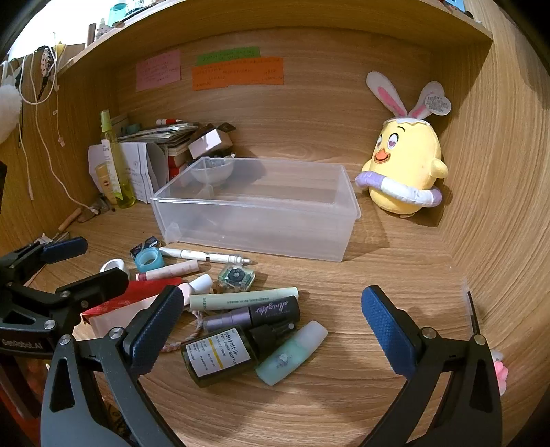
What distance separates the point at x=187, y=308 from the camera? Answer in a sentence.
It's about 7.5 inches away.
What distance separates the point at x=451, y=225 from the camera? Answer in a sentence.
It's about 10.3 inches away.
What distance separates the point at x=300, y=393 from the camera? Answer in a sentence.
It's about 5.3 inches away.
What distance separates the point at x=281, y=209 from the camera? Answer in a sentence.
It's about 8.8 inches away.
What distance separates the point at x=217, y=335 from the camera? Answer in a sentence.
It's about 5.5 inches away.
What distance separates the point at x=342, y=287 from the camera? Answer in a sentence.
It's about 8.9 inches away.
